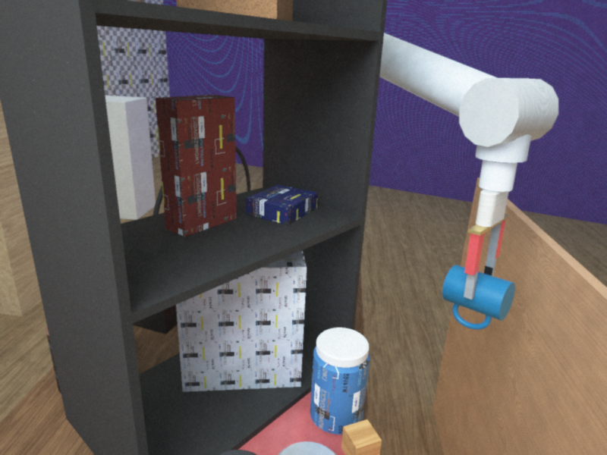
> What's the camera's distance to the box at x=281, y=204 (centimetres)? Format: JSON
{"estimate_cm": 60.0}
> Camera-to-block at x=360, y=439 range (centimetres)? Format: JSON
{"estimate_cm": 54.4}
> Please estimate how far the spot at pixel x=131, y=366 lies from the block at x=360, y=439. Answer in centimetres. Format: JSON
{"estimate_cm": 30.4}
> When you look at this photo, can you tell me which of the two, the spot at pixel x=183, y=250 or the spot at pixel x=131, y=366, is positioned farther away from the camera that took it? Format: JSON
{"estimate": "spot at pixel x=183, y=250"}
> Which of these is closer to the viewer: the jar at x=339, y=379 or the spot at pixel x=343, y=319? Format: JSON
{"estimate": "jar at x=339, y=379"}
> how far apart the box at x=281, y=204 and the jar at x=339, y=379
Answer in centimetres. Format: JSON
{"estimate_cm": 24.2}
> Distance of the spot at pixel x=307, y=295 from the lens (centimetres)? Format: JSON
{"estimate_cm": 75.9}
